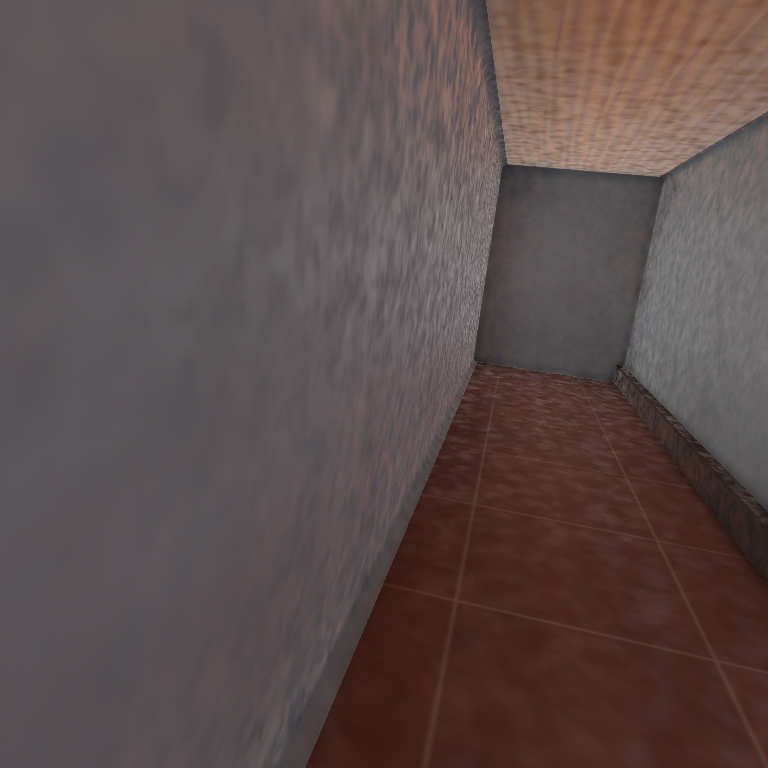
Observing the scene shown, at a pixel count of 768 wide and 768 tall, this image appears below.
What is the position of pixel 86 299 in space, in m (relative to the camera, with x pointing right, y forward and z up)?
(-0.118, 0.230, 0.033)

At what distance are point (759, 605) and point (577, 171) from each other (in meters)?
2.34

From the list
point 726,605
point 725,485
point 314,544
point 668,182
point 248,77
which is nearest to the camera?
point 248,77

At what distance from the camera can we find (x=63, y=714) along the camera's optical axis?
10.13 inches

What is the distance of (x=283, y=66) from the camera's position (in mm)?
367

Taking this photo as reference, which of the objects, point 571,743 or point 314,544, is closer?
point 314,544

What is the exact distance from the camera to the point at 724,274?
1.76 m

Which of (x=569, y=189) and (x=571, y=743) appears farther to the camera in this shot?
(x=569, y=189)

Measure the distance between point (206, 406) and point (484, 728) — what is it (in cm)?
59.6

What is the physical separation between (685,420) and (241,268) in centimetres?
189.5

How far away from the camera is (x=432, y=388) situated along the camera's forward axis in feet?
4.83

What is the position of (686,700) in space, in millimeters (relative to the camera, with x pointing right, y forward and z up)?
(414, 797, -434)

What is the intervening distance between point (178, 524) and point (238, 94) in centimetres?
24.1

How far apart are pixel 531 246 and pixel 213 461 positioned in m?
2.88

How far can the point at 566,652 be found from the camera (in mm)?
868

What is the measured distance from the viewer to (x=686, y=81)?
1.40m

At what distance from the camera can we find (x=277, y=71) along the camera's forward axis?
0.36 m

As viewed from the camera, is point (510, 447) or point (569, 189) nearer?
point (510, 447)

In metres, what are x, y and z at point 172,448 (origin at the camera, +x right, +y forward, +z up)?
(-0.113, 0.311, -0.034)

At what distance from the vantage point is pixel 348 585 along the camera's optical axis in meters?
0.83

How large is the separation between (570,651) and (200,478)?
73.8cm

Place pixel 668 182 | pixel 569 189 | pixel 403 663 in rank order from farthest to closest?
1. pixel 569 189
2. pixel 668 182
3. pixel 403 663

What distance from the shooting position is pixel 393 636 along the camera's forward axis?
0.86 metres
